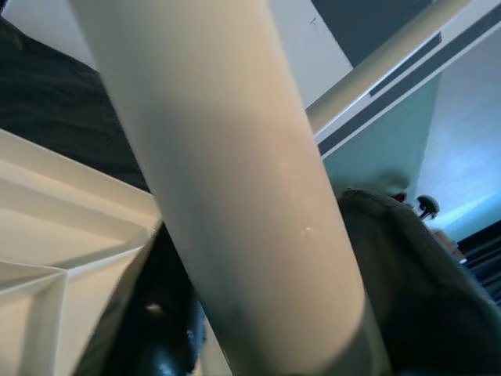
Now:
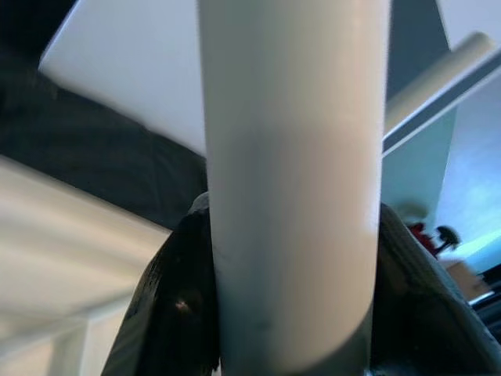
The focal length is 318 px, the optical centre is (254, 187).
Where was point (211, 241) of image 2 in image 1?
on the gripper
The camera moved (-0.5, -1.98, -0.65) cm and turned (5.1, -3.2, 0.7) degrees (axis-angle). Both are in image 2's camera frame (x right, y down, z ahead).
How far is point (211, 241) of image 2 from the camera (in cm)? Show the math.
Same point in image 1: it moves with the camera, so can't triangulate
Estimated depth: about 6.6 cm
